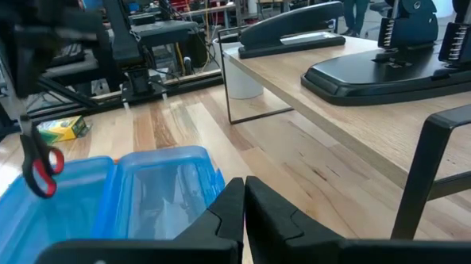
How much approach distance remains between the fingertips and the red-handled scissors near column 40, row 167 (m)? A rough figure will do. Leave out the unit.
0.21
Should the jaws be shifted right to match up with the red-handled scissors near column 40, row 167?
no
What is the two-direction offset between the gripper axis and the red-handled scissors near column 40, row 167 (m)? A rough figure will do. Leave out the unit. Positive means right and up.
[-0.25, -0.09]
